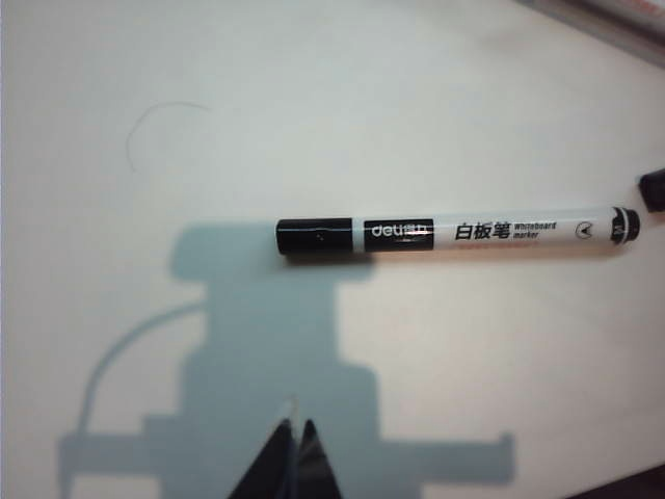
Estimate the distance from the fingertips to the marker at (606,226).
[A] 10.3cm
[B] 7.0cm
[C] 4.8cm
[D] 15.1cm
D

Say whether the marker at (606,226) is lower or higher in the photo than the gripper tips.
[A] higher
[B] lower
A

